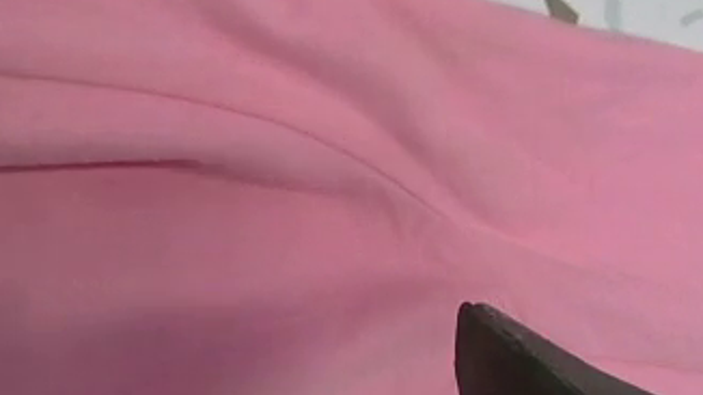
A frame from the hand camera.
What about the pinched pink cloth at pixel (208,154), within 3 cm of the jaw tips?
1: No
2: Yes
1
